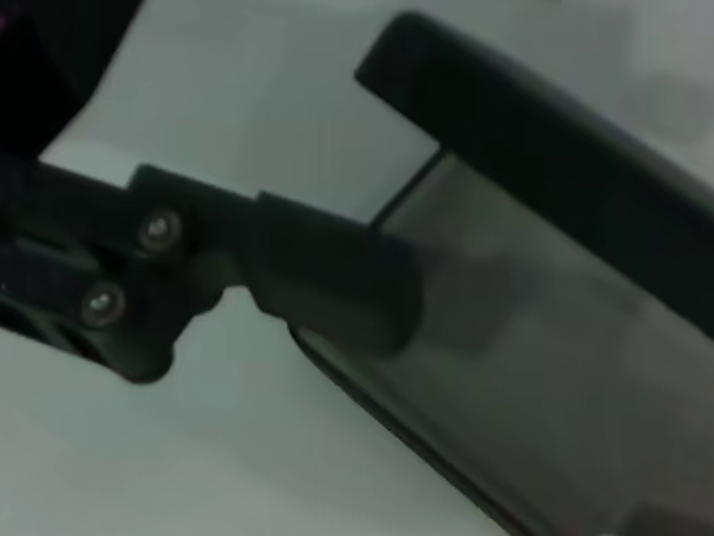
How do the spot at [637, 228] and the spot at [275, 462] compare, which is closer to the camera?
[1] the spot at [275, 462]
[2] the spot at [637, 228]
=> [2]
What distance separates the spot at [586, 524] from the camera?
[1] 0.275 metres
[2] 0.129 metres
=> [1]
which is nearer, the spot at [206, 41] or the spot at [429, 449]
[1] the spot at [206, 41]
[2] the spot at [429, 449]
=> [2]
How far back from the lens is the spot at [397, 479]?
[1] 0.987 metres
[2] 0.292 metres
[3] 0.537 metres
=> [2]
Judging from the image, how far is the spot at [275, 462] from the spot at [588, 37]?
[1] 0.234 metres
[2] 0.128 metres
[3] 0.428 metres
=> [2]
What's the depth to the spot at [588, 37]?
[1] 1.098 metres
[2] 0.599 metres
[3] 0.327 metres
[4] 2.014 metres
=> [3]
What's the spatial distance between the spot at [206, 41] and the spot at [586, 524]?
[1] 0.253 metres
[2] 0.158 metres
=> [2]
